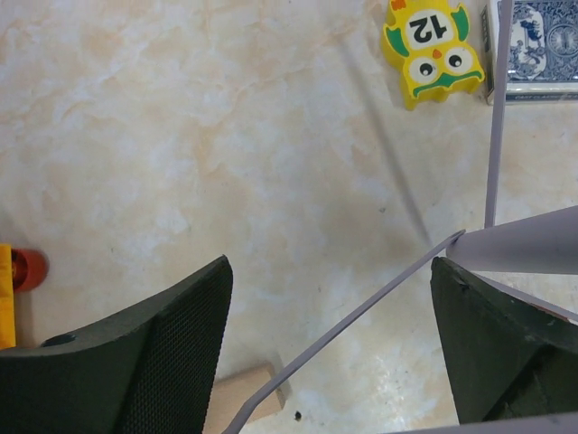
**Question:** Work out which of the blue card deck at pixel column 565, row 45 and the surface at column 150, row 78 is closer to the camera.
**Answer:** The blue card deck at pixel column 565, row 45

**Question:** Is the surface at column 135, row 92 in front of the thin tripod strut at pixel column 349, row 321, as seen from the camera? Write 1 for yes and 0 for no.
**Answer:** 0

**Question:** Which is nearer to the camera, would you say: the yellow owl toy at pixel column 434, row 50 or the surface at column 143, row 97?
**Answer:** The yellow owl toy at pixel column 434, row 50

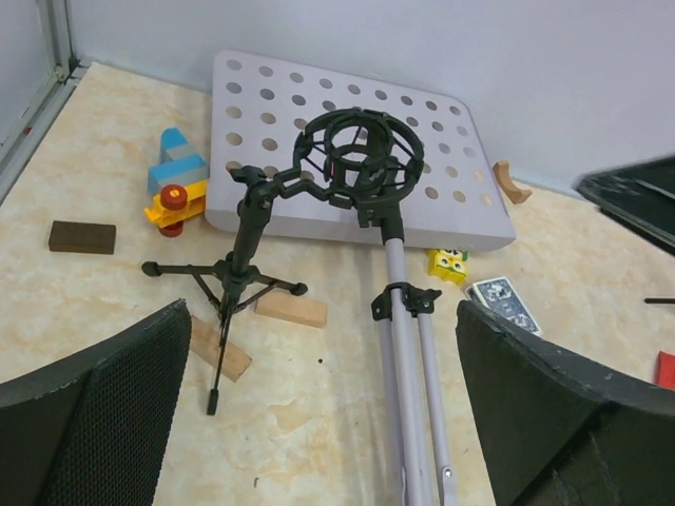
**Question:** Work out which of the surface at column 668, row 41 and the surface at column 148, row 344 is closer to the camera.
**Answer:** The surface at column 148, row 344

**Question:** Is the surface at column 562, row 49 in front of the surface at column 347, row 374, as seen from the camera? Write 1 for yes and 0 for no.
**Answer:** 0

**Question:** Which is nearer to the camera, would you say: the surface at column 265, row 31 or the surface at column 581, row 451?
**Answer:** The surface at column 581, row 451

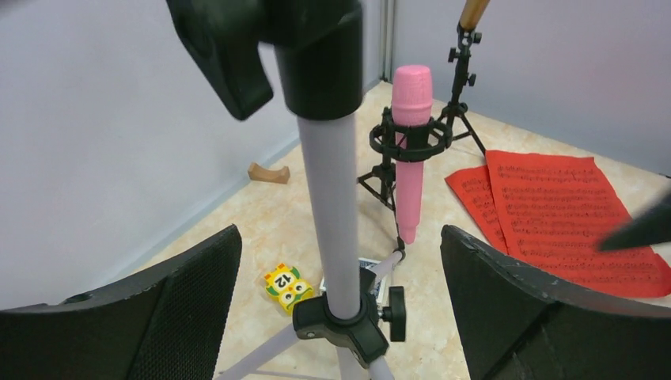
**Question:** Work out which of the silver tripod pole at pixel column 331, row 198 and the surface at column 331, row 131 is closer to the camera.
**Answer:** The surface at column 331, row 131

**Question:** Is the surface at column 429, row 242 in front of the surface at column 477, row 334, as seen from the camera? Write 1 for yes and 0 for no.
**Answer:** 0

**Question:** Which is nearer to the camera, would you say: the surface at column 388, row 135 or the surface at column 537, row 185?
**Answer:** The surface at column 388, row 135

